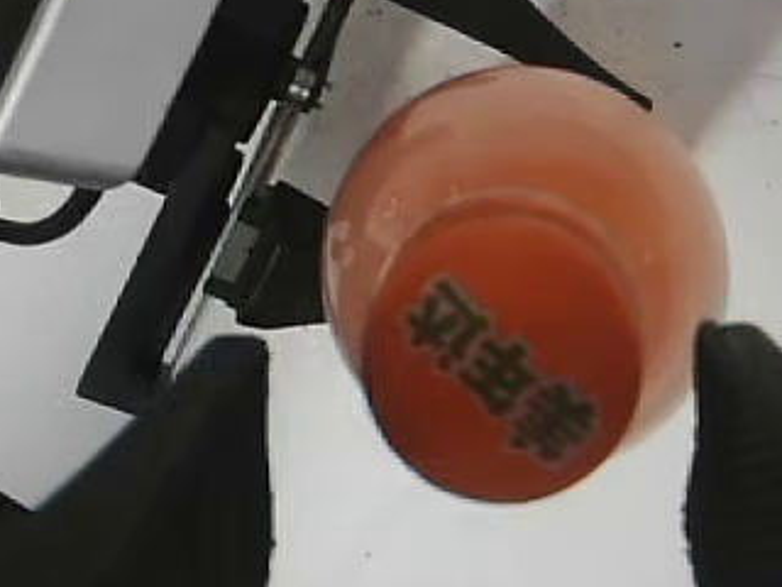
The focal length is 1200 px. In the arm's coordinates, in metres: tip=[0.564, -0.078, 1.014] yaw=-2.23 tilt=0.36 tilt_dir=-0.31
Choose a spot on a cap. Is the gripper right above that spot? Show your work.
Cap: at (504, 358)
Where the gripper would land: (485, 416)
Error right in the image: about 0.002 m
Error up in the image: about 0.006 m
Image right, in the arm's axes = (cos(yaw), sin(yaw)) = (cos(-2.23), sin(-2.23)) = (-0.612, -0.790)
Image up, in the arm's axes = (-sin(yaw), cos(yaw)) = (0.790, -0.612)
Move = error right * image right + error up * image up = 0.002 * (-0.612, -0.790) + 0.006 * (0.790, -0.612) = (0.004, -0.005) m
New position = tip + move = (0.564, -0.078) + (0.004, -0.005) = (0.568, -0.083) m
Length of the move = sqrt(0.004^2 + (-0.005)^2) = 0.006 m
Lined up (within 0.02 m)? 0.006 < 0.02, so yes
